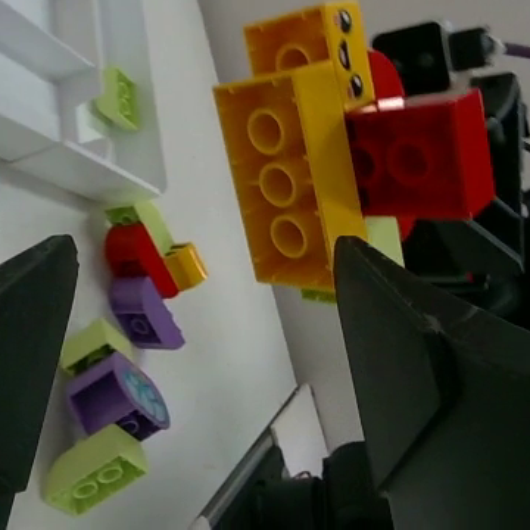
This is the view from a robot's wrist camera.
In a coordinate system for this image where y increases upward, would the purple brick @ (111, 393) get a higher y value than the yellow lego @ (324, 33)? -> No
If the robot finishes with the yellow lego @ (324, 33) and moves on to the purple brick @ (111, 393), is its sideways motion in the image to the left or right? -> Left
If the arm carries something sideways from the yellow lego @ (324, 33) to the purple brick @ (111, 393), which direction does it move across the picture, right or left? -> Left
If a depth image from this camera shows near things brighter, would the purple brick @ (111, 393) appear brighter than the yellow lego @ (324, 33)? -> No
